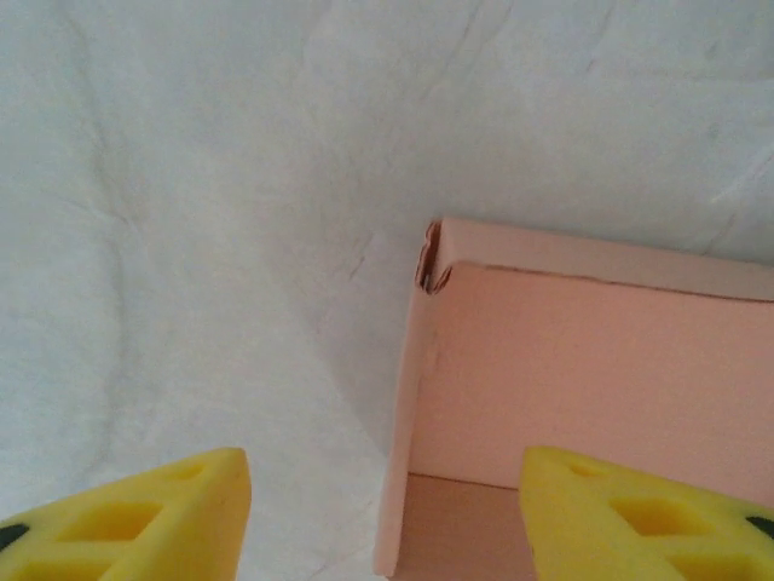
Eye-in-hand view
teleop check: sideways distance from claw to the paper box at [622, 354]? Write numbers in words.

eight centimetres right

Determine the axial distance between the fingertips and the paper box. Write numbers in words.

six centimetres

